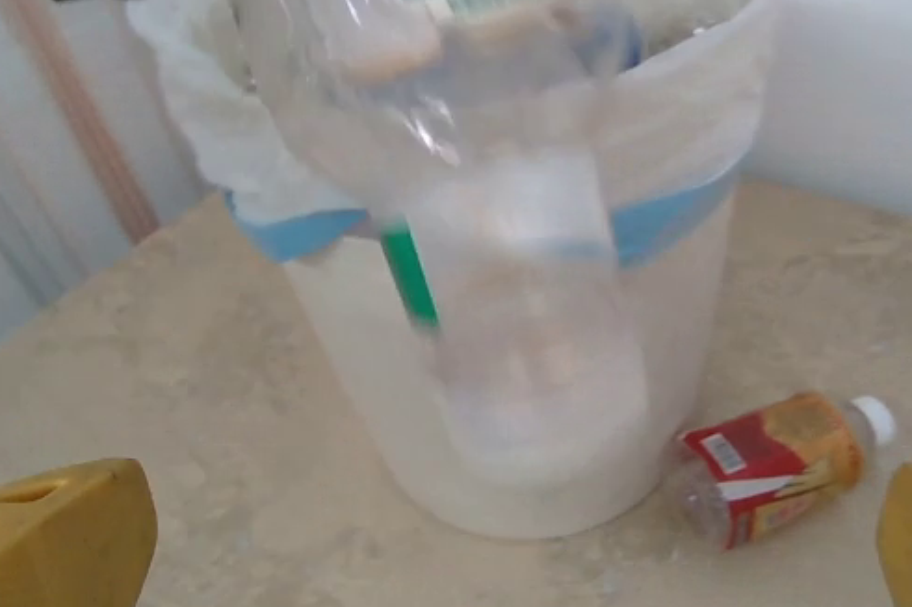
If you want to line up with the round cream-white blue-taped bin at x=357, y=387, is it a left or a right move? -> Left
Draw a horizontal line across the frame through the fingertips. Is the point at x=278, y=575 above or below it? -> Below
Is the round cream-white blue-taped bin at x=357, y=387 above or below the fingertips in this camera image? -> Above
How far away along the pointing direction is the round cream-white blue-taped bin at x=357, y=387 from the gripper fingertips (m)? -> 0.224 m
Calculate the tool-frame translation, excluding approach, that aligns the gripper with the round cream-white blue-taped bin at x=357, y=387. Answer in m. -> 0.080 m to the left, 0.162 m down
